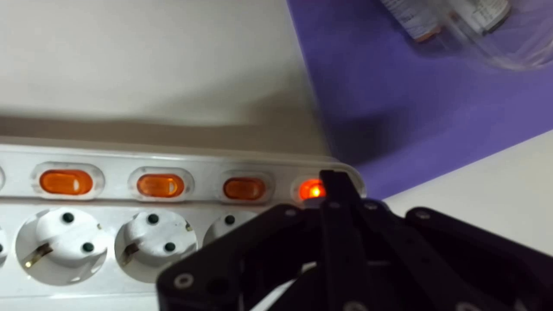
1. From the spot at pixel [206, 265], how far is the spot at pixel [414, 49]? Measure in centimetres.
about 18.9 centimetres
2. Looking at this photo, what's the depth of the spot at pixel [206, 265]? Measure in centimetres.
about 9.1 centimetres
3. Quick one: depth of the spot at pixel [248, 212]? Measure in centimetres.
about 16.3 centimetres
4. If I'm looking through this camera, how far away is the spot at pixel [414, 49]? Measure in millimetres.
about 207 millimetres
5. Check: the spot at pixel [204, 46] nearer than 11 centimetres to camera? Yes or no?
no
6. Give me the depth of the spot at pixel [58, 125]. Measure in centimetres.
about 17.2 centimetres
